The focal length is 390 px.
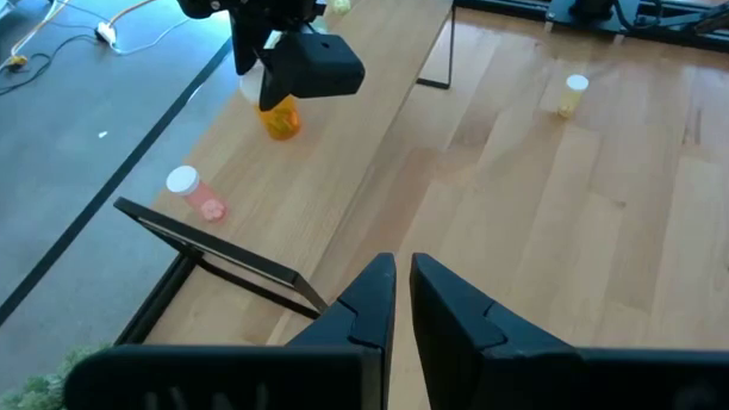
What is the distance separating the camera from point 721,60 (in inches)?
21.98

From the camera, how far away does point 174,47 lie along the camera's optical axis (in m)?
2.029

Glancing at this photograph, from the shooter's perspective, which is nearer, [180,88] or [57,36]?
[180,88]

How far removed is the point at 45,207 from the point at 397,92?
1.853 meters

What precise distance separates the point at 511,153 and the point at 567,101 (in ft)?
0.327

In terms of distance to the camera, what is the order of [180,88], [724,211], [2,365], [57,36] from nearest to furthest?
1. [724,211]
2. [2,365]
3. [180,88]
4. [57,36]

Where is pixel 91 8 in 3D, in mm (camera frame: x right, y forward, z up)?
(-1649, 2313, 1183)

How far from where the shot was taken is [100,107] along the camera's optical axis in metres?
1.882

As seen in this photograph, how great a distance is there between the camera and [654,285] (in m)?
0.422

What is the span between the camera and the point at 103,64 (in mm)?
2039

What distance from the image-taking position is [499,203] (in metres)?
0.500

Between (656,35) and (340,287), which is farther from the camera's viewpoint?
(656,35)

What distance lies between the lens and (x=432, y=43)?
1.486 ft

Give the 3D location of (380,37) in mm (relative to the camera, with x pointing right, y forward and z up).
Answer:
(19, 469, 203)

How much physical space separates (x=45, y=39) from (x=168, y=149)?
1.335 m

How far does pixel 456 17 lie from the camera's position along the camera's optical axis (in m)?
0.690

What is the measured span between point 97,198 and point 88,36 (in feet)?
3.875

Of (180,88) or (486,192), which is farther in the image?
(180,88)

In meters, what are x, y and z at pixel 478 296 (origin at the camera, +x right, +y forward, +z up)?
(0.023, 0.079, -0.019)

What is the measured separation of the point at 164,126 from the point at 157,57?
19.89 inches

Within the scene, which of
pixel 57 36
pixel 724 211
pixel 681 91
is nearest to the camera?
pixel 724 211

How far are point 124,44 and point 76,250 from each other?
1228mm

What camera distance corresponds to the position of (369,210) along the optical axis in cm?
52.4
